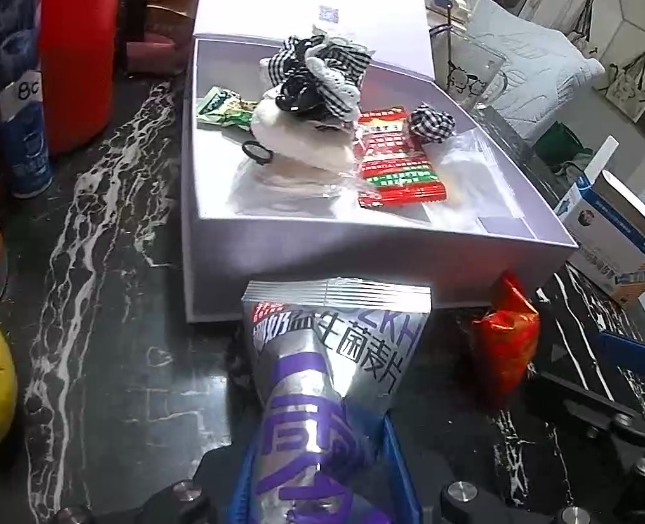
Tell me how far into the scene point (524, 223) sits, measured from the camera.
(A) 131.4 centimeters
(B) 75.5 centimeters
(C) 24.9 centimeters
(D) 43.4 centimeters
(C)
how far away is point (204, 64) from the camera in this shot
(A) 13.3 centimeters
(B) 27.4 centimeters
(B)
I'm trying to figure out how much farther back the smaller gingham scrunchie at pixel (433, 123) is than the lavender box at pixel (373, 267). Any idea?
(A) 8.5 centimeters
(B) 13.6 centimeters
(A)
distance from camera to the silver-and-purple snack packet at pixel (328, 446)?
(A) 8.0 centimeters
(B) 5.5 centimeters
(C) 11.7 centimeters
(A)
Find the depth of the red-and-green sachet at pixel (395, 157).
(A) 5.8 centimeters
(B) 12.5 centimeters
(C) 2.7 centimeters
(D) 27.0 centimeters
(D)
